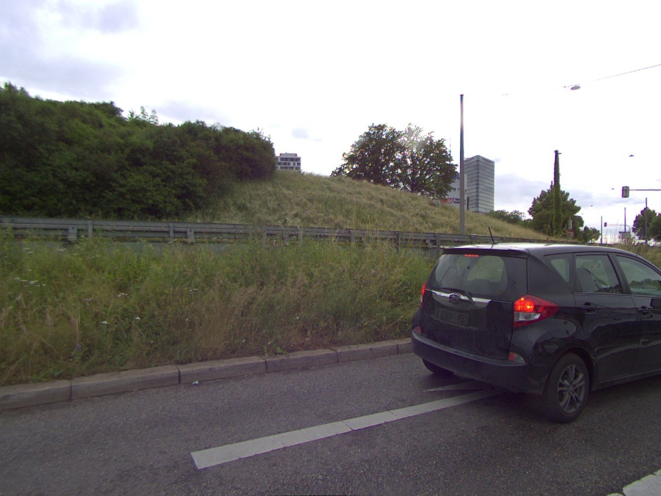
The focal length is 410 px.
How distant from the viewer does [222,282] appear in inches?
249

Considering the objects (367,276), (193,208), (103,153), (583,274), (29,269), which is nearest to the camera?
(583,274)

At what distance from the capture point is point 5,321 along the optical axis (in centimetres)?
408

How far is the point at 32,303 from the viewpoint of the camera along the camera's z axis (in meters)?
5.01

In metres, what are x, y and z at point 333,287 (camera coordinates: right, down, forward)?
(0.05, 0.64, 6.83)

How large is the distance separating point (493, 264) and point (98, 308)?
15.2ft

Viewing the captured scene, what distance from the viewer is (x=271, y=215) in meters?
25.6

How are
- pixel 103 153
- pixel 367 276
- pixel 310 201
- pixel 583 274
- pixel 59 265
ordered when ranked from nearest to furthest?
pixel 583 274 → pixel 59 265 → pixel 367 276 → pixel 103 153 → pixel 310 201

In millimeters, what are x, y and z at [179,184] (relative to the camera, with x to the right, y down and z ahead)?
(-8723, -3537, 23333)

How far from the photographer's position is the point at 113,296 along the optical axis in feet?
17.5

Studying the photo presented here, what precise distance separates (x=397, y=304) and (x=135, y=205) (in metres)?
18.0

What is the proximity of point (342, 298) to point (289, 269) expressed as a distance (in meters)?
1.05

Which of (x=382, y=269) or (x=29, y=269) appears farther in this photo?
(x=382, y=269)

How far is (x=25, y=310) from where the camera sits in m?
4.63

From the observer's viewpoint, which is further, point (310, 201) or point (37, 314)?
point (310, 201)

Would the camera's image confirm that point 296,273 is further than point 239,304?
Yes

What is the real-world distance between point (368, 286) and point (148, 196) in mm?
18103

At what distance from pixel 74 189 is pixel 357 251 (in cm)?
1722

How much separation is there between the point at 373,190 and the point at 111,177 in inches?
964

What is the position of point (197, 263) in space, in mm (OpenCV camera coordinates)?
(-2099, 230, 6373)

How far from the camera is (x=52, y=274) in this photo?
5629mm

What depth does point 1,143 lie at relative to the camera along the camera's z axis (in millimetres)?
18287

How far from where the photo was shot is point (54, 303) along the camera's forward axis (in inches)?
180
